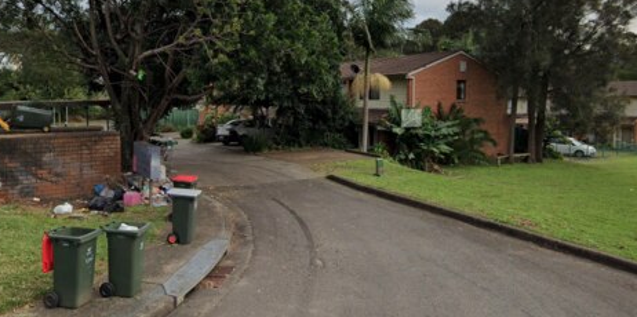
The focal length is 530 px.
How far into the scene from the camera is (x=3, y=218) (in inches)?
313

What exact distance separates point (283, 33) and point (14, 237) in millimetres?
9194

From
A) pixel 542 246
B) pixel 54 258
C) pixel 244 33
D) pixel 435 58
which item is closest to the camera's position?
pixel 54 258

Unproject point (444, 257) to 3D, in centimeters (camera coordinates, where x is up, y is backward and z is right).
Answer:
(-148, -819, 188)

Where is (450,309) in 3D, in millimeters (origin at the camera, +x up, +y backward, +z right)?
(-1631, -5925, 1410)

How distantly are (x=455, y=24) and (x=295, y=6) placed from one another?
2085 cm

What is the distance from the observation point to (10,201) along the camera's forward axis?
9.60 metres

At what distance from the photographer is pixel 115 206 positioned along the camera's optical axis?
32.2ft

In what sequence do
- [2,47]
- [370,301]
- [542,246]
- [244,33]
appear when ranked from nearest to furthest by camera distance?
[370,301]
[542,246]
[244,33]
[2,47]

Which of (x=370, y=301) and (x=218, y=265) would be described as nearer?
(x=370, y=301)

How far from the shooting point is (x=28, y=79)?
23354 mm

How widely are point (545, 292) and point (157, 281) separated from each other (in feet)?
15.2

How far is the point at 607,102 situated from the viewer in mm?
34538

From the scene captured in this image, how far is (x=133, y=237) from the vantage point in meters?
5.47

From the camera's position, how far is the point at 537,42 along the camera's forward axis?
2928cm

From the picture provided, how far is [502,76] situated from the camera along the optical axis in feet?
100

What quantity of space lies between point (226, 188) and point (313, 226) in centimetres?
477

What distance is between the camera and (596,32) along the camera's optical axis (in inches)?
1200

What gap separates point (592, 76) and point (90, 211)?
29.5 meters

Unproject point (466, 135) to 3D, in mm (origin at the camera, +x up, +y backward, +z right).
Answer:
(1187, -27993, 7566)

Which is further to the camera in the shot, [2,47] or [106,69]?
[2,47]

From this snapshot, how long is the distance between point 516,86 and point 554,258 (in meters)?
24.4

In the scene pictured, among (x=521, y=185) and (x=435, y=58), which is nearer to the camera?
(x=521, y=185)
